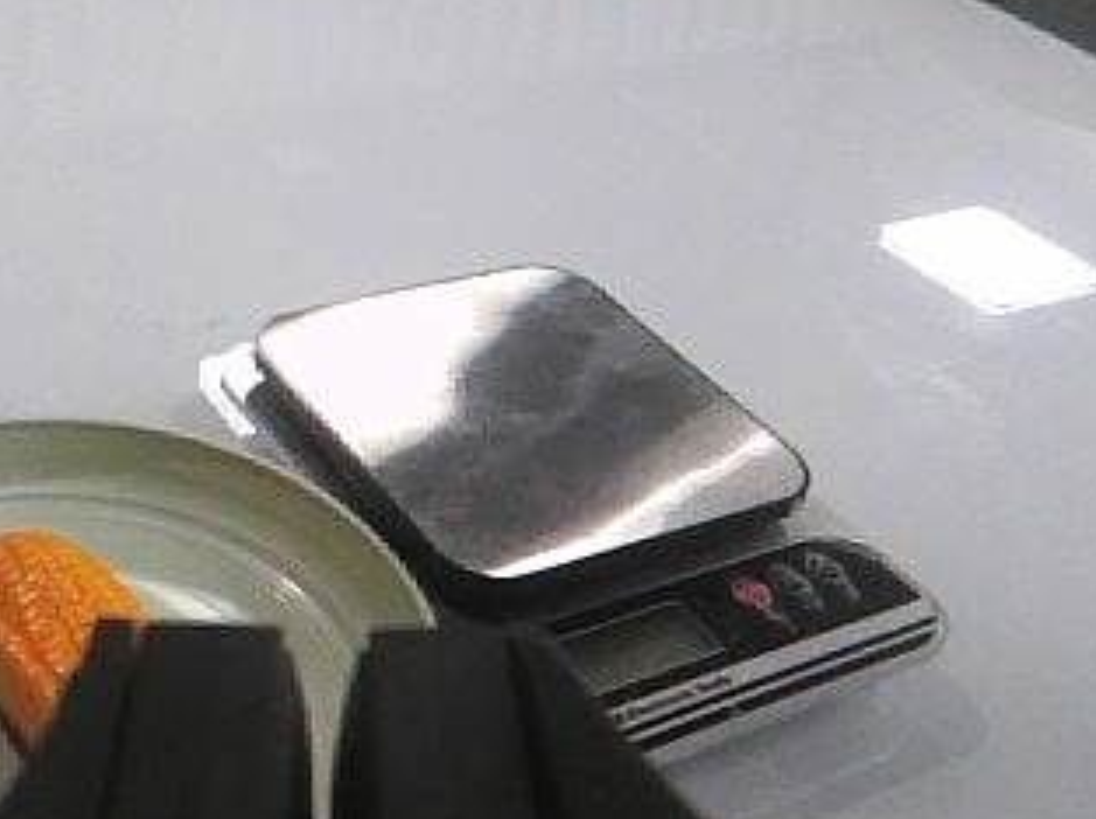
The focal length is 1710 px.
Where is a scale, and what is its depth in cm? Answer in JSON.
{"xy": [562, 477], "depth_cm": 50.7}
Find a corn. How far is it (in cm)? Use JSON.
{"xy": [33, 589], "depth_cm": 43.0}
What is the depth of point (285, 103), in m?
0.793
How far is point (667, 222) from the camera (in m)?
0.739
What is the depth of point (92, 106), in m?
0.764
